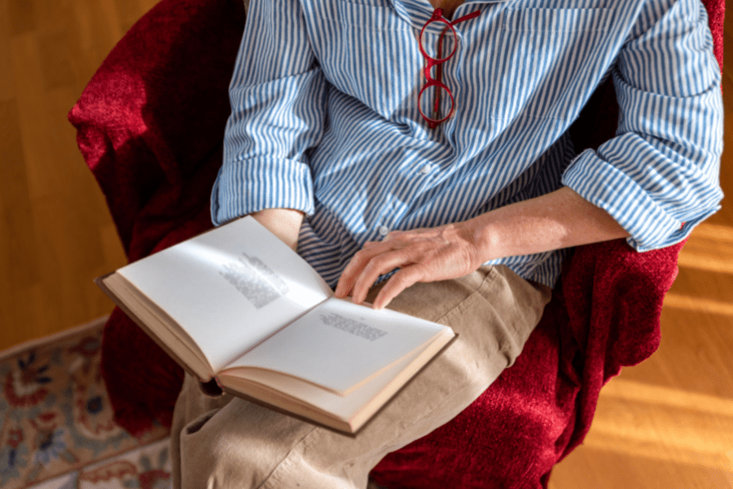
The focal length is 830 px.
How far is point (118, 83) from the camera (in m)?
1.01
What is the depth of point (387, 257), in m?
0.83
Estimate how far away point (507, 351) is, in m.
0.88
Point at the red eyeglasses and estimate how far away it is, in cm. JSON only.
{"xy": [438, 65], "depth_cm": 90.4}
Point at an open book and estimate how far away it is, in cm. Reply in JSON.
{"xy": [273, 325], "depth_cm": 77.1}
